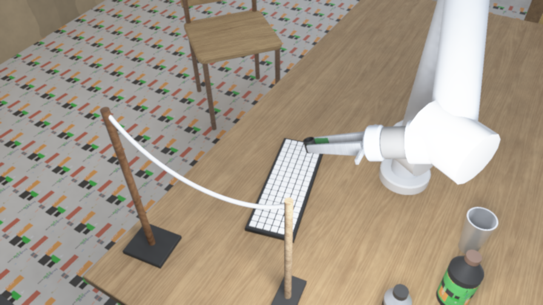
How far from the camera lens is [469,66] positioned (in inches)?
30.25

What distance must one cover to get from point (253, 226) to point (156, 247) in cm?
24.2

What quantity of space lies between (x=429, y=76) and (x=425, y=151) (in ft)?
0.97

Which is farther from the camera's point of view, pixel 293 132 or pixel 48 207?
pixel 48 207

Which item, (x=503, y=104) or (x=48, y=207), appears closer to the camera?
(x=503, y=104)

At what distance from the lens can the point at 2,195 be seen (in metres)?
2.17

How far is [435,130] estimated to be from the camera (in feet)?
2.46

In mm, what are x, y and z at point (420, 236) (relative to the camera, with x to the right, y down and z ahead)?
(375, 211, 1119)

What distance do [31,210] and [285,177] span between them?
4.788 feet

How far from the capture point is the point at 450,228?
1.13 m

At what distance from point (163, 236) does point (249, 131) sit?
459mm

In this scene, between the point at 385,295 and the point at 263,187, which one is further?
the point at 263,187

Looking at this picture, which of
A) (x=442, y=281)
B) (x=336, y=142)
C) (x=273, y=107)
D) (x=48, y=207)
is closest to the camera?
(x=336, y=142)

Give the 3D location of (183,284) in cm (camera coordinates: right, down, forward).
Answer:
(-20.5, 30.6, 103.5)

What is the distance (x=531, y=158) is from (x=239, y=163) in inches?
33.73

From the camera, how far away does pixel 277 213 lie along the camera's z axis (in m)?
1.16

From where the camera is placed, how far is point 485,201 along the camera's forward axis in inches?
47.02

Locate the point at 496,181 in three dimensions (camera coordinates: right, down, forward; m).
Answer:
(0.630, 0.081, 1.246)

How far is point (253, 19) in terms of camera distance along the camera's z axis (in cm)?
245.0

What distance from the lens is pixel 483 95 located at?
1528mm

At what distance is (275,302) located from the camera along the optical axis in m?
0.98

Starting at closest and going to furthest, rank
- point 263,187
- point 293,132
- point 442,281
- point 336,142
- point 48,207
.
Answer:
point 336,142
point 442,281
point 263,187
point 293,132
point 48,207

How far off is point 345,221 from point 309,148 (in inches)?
13.17
